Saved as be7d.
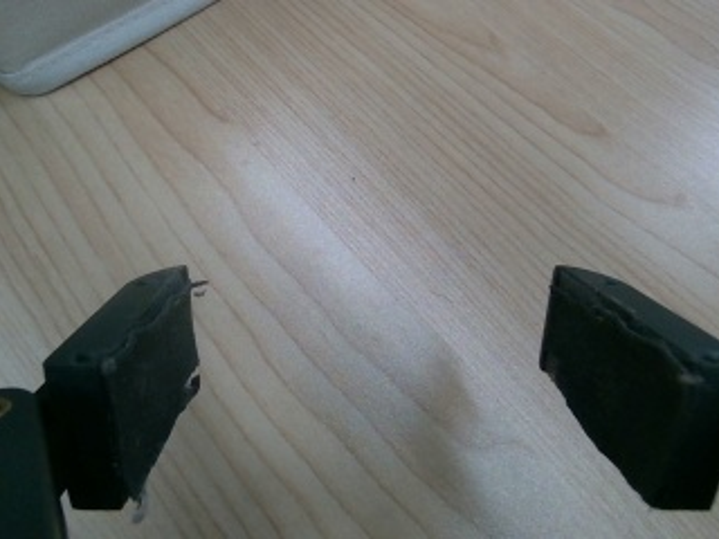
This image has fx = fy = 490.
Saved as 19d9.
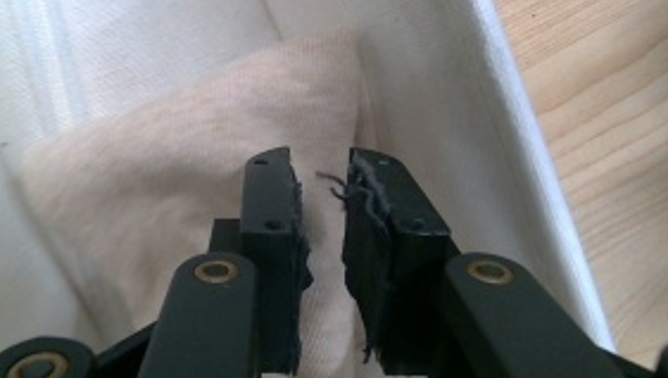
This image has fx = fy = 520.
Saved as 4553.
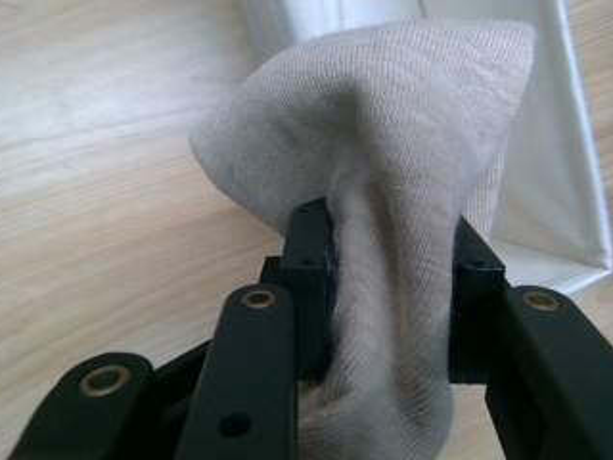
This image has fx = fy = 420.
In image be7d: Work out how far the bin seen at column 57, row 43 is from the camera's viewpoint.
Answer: Around 15.3 cm.
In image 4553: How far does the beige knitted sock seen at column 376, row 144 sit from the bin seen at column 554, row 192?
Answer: About 13.7 cm.
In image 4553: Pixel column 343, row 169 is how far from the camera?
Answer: Somewhere near 9.9 cm.
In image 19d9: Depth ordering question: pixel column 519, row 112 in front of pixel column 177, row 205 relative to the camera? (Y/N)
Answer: Y.
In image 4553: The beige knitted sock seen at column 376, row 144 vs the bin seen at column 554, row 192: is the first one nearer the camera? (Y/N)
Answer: Y.
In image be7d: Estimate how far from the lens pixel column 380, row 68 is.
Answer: About 17.4 cm.
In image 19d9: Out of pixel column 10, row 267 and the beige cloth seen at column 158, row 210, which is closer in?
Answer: Pixel column 10, row 267 is closer.
